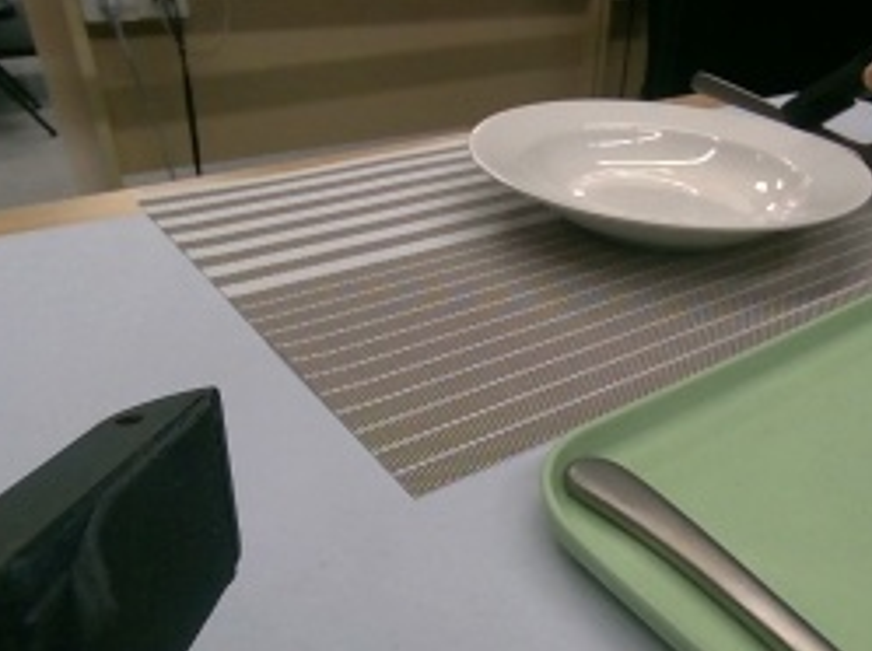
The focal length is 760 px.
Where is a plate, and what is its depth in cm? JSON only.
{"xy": [670, 176], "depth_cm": 46.4}
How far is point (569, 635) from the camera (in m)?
0.190
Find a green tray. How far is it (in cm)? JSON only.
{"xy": [817, 446], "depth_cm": 25.5}
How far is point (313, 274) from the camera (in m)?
0.346
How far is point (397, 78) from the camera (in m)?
1.698
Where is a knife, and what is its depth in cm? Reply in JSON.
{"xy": [604, 484], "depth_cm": 22.2}
